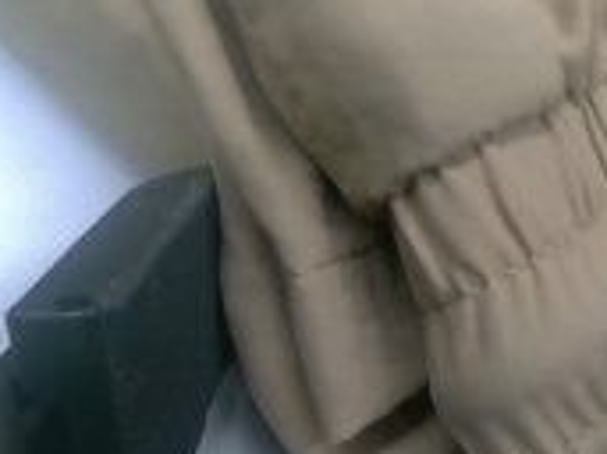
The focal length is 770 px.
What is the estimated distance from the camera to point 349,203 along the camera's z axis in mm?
97

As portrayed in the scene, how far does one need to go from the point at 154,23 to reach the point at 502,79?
4.4 centimetres

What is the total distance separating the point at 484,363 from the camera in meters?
0.085

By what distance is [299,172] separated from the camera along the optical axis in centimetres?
9.7

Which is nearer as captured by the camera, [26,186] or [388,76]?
[388,76]

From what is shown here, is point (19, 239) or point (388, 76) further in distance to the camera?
point (19, 239)

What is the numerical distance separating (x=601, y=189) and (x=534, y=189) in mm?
17

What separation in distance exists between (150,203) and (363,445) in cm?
4.0

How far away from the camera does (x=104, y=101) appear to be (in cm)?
11.1

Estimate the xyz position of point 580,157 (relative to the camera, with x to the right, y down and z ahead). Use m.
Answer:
(0.037, -0.010, 0.100)

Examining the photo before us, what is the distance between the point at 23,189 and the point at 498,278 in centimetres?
6.6

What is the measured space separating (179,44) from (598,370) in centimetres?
6.4

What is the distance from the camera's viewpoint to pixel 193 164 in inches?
4.27

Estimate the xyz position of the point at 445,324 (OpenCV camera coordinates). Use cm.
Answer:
(1.6, 1.1, 8.7)

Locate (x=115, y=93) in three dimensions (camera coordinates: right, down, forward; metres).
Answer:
(-0.024, -0.018, 0.110)

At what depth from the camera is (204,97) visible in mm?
97

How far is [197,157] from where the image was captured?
4.25 inches

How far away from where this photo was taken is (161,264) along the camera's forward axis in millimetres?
83

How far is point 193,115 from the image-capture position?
10.4 cm

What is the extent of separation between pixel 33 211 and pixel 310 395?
46mm

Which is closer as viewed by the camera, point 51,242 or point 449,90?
point 449,90
